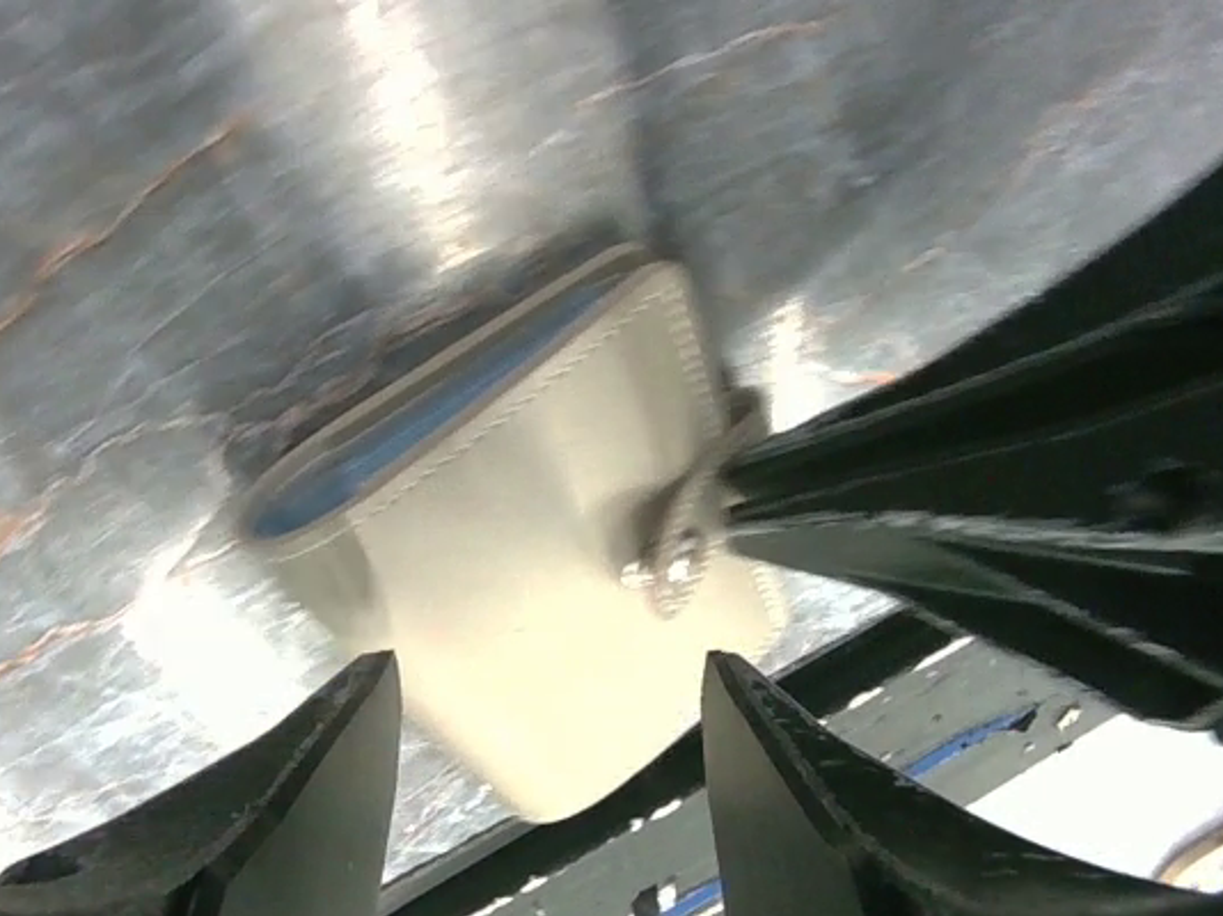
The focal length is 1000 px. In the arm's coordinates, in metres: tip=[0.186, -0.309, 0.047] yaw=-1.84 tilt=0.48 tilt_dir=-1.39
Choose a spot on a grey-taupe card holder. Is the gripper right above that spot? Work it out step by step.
Grey-taupe card holder: pixel (463, 525)
Spot straight below the gripper: (491, 584)
Gap right in the image ≈ -0.003 m
Gap up in the image ≈ 0.013 m
Image right, in the arm's axes = (cos(yaw), sin(yaw)) = (cos(-1.84), sin(-1.84)) = (-0.266, -0.964)
Image up, in the arm's axes = (-sin(yaw), cos(yaw)) = (0.964, -0.266)
Move = gap right × image right + gap up × image up = -0.003 × (-0.266, -0.964) + 0.013 × (0.964, -0.266) = (0.013, -0.001) m
New position = tip + move = (0.186, -0.309) + (0.013, -0.001) = (0.199, -0.310) m
Distance to move = √(0.013² + (-0.001)²) = 0.013 m
Lined up (within 0.02 m)? 0.013 < 0.02, so yes
